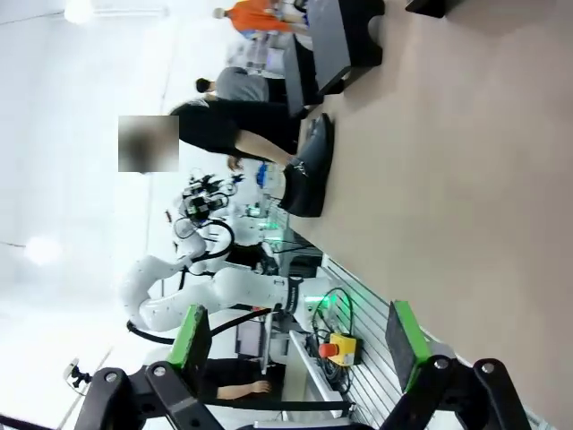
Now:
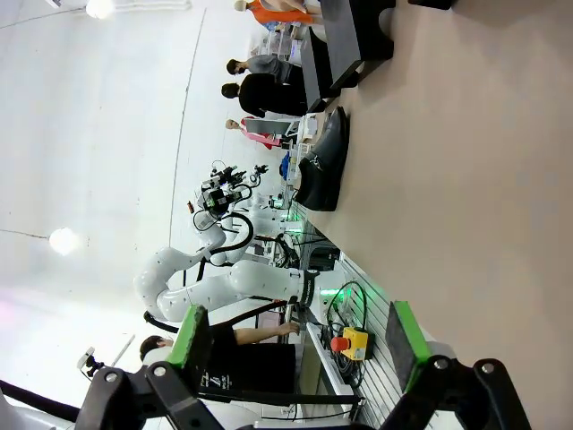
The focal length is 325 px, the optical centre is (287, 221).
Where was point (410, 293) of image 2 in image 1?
[407, 296]
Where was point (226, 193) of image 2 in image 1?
[207, 201]
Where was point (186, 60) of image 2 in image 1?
[163, 67]
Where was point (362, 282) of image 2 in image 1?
[347, 288]
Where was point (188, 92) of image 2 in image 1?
[164, 100]
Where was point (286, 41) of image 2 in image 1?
[262, 50]
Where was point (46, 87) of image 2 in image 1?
[23, 93]
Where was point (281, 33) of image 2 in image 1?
[258, 41]
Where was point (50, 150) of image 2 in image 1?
[26, 158]
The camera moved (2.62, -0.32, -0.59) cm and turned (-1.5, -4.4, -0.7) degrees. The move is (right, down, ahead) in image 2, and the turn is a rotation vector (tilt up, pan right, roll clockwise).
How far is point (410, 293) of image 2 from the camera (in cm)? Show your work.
In image 1: (407, 296)
Lens distortion: too large to triangulate
Depth: about 38.3 cm
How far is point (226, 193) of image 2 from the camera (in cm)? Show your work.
In image 1: (207, 201)
Lens distortion: small
Corrected for the turn = (207, 201) rotated by (1.5, 4.4, 0.7) degrees = (233, 192)
Shift in x = 233 - 226 = 7 px, too small to triangulate
Depth: about 125.9 cm
